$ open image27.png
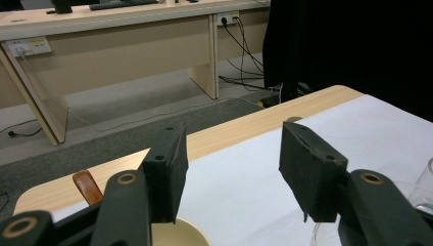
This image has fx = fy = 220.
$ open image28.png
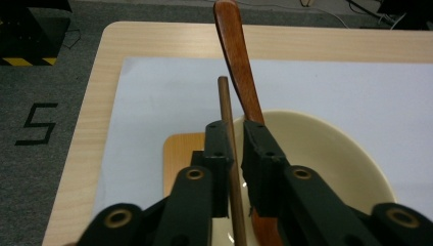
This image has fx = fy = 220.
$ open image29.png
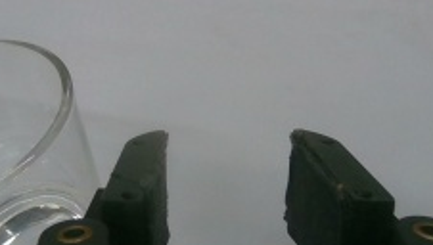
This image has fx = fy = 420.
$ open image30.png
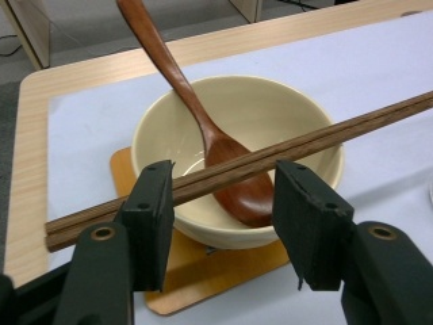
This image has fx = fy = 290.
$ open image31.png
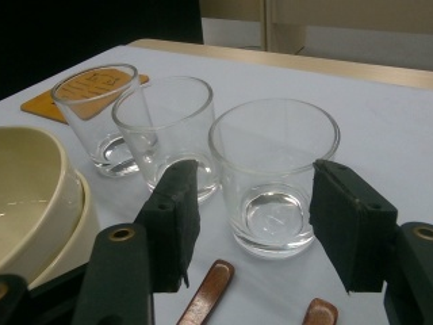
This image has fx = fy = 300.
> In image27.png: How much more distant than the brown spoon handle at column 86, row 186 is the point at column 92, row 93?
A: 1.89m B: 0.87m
A
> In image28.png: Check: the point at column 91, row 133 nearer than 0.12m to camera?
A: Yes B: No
B
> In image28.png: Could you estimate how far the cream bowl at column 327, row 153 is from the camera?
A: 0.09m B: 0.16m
B
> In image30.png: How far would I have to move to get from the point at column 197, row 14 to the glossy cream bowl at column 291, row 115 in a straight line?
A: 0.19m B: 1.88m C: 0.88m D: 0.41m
B
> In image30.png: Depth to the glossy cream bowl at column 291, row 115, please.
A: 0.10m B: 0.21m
B
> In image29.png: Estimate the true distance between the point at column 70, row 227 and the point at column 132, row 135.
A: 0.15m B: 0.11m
A
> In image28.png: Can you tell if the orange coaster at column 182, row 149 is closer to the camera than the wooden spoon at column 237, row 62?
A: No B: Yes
A
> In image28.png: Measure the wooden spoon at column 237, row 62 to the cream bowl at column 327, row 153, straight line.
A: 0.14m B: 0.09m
B
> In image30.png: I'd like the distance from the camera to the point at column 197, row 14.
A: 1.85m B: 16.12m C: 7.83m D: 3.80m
A
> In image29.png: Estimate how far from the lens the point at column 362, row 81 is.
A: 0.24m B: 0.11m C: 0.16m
A
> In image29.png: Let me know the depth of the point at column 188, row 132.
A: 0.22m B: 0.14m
A
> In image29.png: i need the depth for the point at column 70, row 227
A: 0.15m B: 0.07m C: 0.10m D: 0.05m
B
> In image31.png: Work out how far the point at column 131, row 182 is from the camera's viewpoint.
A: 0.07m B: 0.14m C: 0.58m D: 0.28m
D
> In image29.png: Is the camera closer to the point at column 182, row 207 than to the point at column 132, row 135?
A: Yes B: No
A
